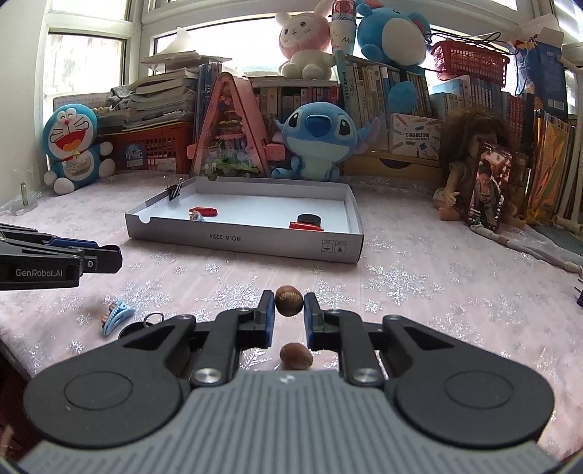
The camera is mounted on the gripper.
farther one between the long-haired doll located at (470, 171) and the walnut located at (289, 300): long-haired doll
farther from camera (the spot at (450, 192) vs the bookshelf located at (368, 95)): bookshelf located at (368, 95)
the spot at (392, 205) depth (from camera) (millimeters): 491
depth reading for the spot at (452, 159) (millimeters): 481
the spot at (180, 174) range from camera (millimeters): 647
